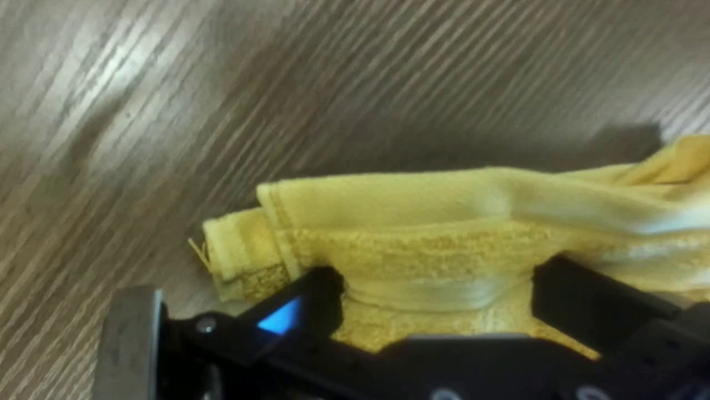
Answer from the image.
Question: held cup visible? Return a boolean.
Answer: False

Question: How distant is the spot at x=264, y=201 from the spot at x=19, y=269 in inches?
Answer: Around 3.3 inches

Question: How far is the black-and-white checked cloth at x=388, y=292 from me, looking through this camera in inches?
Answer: Can't see any black-and-white checked cloth

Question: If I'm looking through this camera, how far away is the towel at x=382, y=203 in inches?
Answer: Around 4.9 inches

